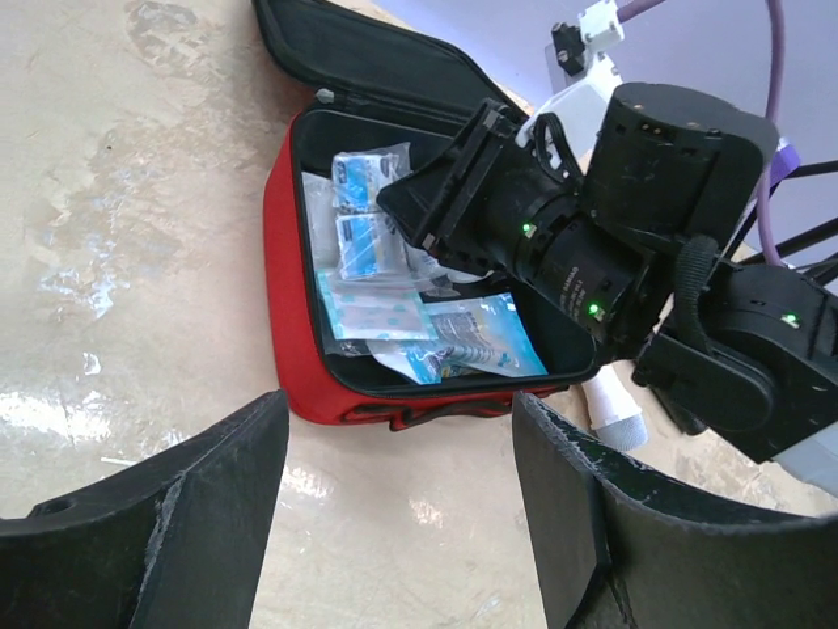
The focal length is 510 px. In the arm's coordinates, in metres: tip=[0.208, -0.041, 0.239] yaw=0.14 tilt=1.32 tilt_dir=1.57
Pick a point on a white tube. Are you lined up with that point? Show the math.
White tube: pixel (614, 408)
Where the gripper would land, going straight down: (242, 488)
Error right in the image ~ 0.319 m
Error up in the image ~ 0.085 m
Image right, in the arm's axes = (cos(yaw), sin(yaw)) = (cos(0.14), sin(0.14)) = (0.990, 0.140)
Image up, in the arm's axes = (-sin(yaw), cos(yaw)) = (-0.140, 0.990)
Move = error right * image right + error up * image up = 0.319 * (0.990, 0.140) + 0.085 * (-0.140, 0.990) = (0.304, 0.129) m
Goal = tip + move = (0.208, -0.041) + (0.304, 0.129) = (0.512, 0.088) m
Length of the move = sqrt(0.304**2 + 0.129**2) = 0.330 m
Lined up (within 0.02 m)? 0.330 >= 0.02, so no
